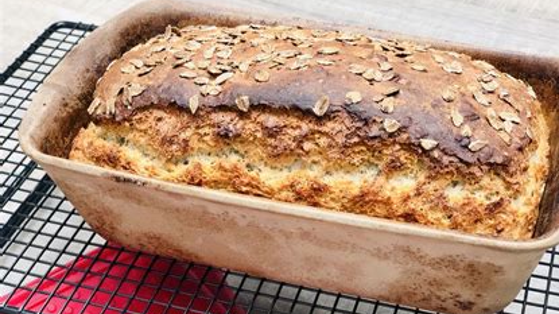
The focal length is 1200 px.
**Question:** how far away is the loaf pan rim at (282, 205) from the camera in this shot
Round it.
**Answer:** 55 centimetres.

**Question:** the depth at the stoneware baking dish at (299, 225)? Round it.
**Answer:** 56 centimetres.

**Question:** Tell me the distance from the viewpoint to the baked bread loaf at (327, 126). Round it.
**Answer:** 59 centimetres.

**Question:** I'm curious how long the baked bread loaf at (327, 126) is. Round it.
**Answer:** 23 centimetres.

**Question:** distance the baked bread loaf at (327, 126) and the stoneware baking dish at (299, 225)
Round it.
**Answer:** 6 centimetres.

